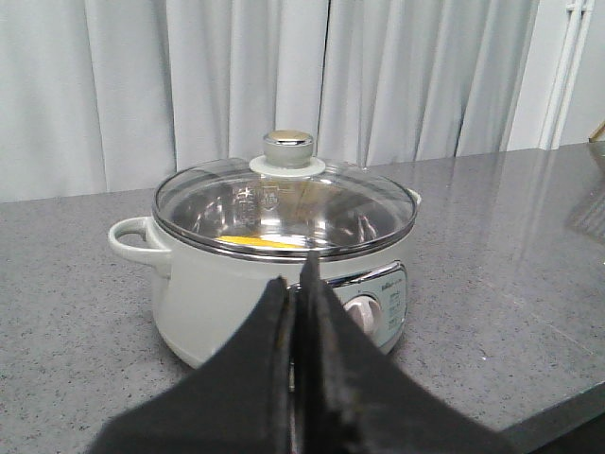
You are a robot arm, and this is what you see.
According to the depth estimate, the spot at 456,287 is 56.1 cm from the camera.
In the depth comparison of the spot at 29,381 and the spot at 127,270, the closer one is the spot at 29,381.
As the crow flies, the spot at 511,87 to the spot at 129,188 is 90.3 cm.
